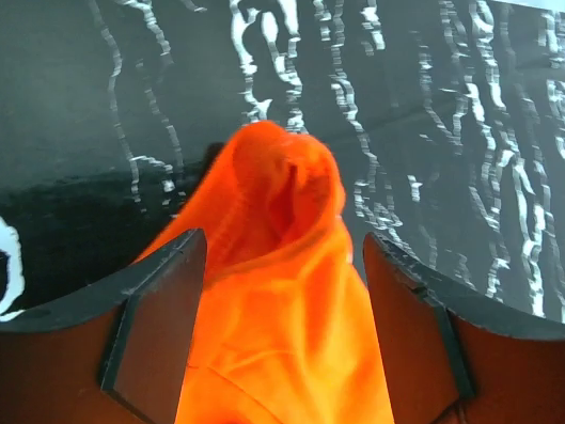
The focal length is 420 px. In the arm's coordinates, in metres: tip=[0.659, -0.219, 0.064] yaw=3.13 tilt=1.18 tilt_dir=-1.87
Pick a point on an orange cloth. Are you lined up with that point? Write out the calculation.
Orange cloth: pixel (284, 368)
Going straight down, the gripper lands at: (246, 250)
Error right in the picture ≈ 0.019 m
Error up in the picture ≈ -0.048 m
Picture right, in the arm's axes = (cos(yaw), sin(yaw)) = (cos(3.13), sin(3.13)) = (-1.000, 0.012)
Picture up, in the arm's axes = (-sin(yaw), cos(yaw)) = (-0.012, -1.000)
Move = error right × picture right + error up × picture up = 0.019 × (-1.000, 0.012) + (-0.048) × (-0.012, -1.000) = (-0.018, 0.048) m
New position = tip + move = (0.659, -0.219) + (-0.018, 0.048) = (0.641, -0.171) m
Length of the move = √((-0.018)² + 0.048²) = 0.051 m
Lined up (within 0.02 m)? 0.051 ≥ 0.02, so no
